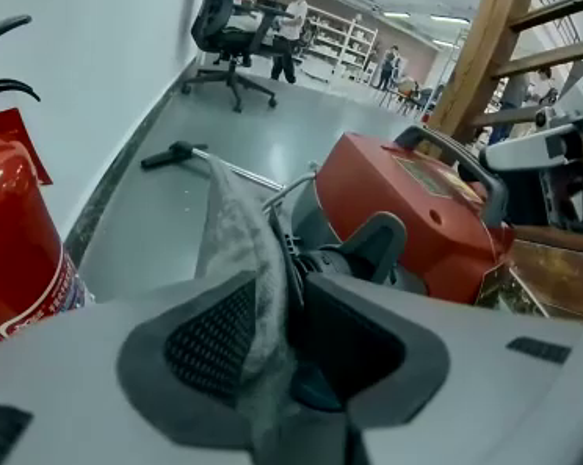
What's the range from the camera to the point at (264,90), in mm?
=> 1399 millimeters
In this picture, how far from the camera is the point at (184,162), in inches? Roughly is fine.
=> 30 inches
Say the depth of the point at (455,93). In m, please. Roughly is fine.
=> 0.75 meters
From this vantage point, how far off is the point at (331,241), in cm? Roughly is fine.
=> 21 centimeters
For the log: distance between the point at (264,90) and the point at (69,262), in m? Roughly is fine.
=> 1.57 meters
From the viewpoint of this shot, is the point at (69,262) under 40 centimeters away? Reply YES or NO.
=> YES
